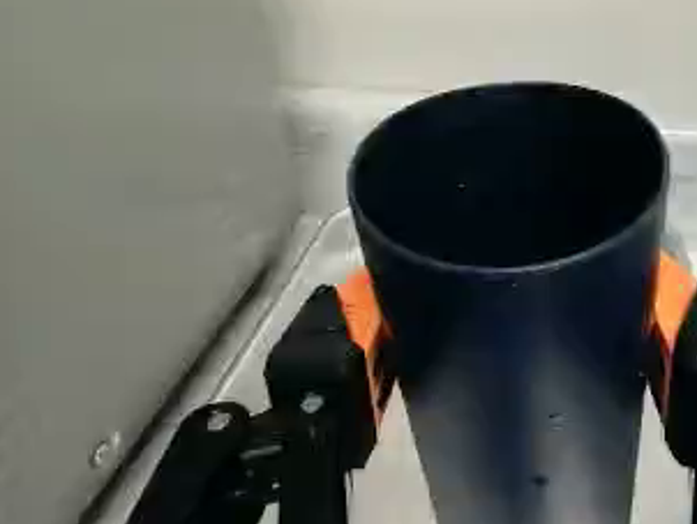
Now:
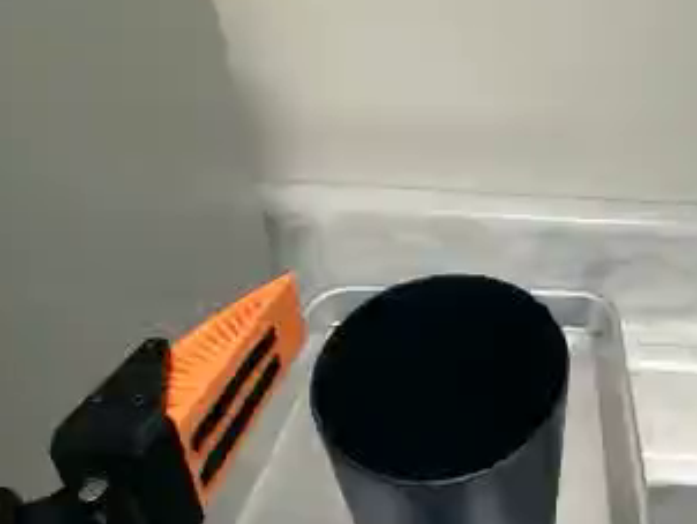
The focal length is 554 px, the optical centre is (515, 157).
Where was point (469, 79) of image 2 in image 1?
out of view
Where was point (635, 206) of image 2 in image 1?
out of view
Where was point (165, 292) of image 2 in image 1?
[171, 173]
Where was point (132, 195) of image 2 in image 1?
[130, 44]
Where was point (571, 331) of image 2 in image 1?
hidden
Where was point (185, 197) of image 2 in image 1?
[195, 66]
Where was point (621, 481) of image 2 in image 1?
out of view
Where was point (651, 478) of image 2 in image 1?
out of view
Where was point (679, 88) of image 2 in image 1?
out of view
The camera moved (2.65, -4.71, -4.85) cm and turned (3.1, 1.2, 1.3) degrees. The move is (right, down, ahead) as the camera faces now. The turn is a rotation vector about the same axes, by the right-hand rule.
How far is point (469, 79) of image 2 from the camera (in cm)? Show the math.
Match in image 1: out of view, so can't triangulate
Depth by eye ≈ 39.6 cm
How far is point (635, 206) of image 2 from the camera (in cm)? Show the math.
Match in image 1: out of view, so can't triangulate
Depth by eye ≈ 42.5 cm
